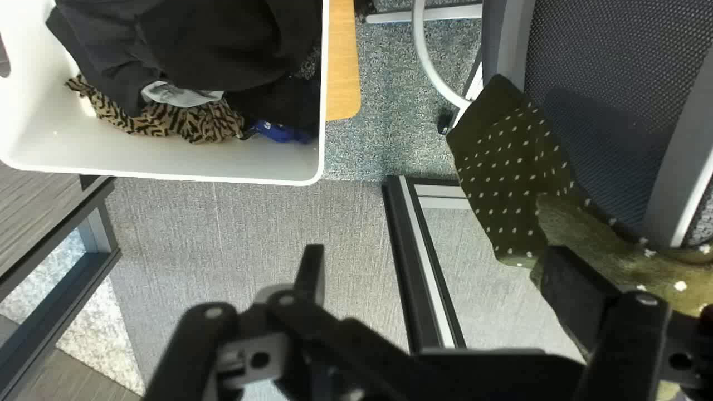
Input: If I drew a straight line from the tiger-striped cloth at x=191, y=123 to the point at x=355, y=164, how long would it be?
Output: around 0.92 meters
Input: If I drew a straight line from the point at x=257, y=282 to the point at x=355, y=91, how long would it be?
Output: around 1.31 meters
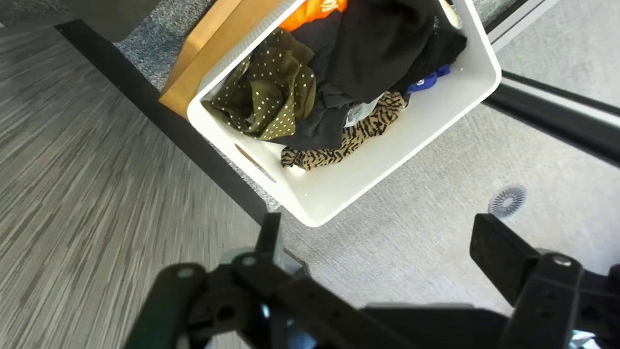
Input: If I drew a straight line from the point at x=397, y=311 to the tiger-striped cloth at x=333, y=154, how long would it be?
Output: around 0.58 meters
Input: If I drew a straight line from the point at x=454, y=53 to the point at x=599, y=43, how long would it be?
Output: around 1.58 meters
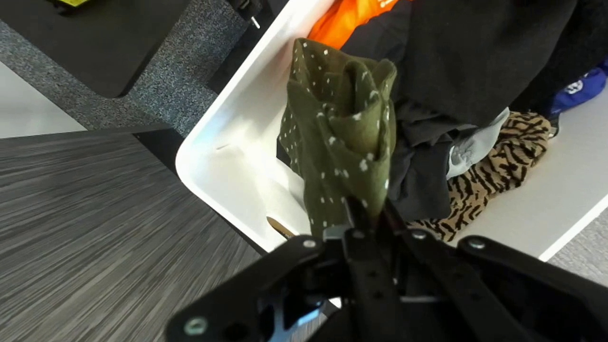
Input: If I drew a straight line from the point at x=65, y=308 to the tiger-striped cloth at x=511, y=158, how long would it be?
Output: around 0.52 meters
Input: If I drew a straight line from the point at x=211, y=170 to the point at x=210, y=61, how long would it be?
Output: around 0.89 meters
